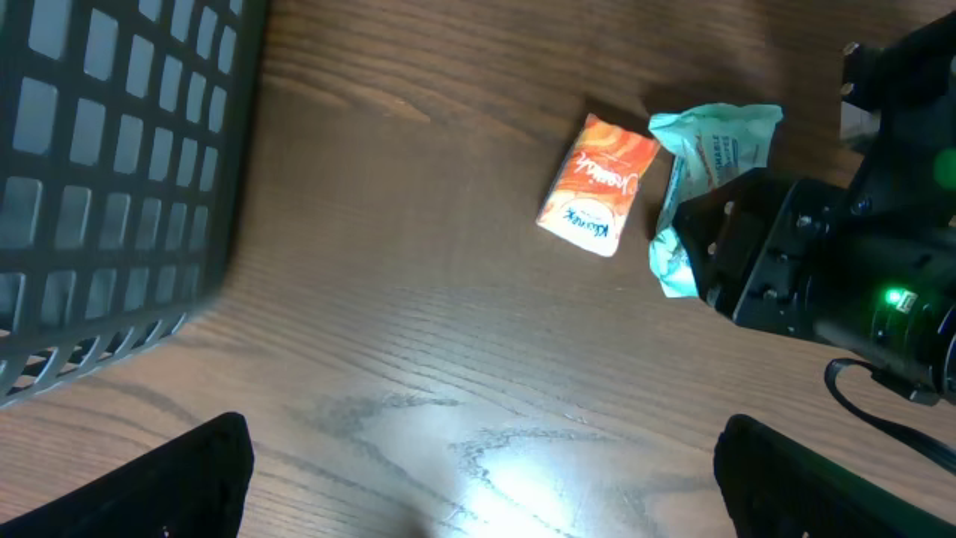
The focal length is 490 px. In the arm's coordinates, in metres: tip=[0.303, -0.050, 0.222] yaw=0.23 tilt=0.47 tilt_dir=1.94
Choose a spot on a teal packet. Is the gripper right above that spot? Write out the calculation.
Teal packet: pixel (714, 136)
Going straight down, the gripper lands at: (504, 322)
Offset right in the picture ≈ 0.125 m
Offset up in the picture ≈ 0.116 m
Picture right, in the arm's axes = (cos(yaw), sin(yaw)) = (cos(0.23), sin(0.23)) = (0.974, 0.228)
Picture up, in the arm's axes = (-sin(yaw), cos(yaw)) = (-0.228, 0.974)
Move = offset right * picture right + offset up * picture up = 0.125 * (0.974, 0.228) + 0.116 * (-0.228, 0.974) = (0.095, 0.141) m
Goal = tip + move = (0.303, -0.050) + (0.095, 0.141) = (0.398, 0.091) m
Distance to move = sqrt(0.095^2 + 0.141^2) = 0.170 m
Lined up (within 0.02 m)? 0.170 >= 0.02, so no
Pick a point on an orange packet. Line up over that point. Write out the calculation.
Orange packet: pixel (586, 209)
Going straight down, the gripper lands at: (504, 322)
Offset right in the picture ≈ 0.050 m
Offset up in the picture ≈ 0.072 m
Picture right, in the arm's axes = (cos(yaw), sin(yaw)) = (cos(0.23), sin(0.23)) = (0.974, 0.228)
Picture up, in the arm's axes = (-sin(yaw), cos(yaw)) = (-0.228, 0.974)
Move = offset right * picture right + offset up * picture up = 0.050 * (0.974, 0.228) + 0.072 * (-0.228, 0.974) = (0.032, 0.082) m
Goal = tip + move = (0.303, -0.050) + (0.032, 0.082) = (0.335, 0.032) m
Distance to move = sqrt(0.032^2 + 0.082^2) = 0.088 m
Lined up to begin with (within 0.02 m)? 0.088 >= 0.02, so no
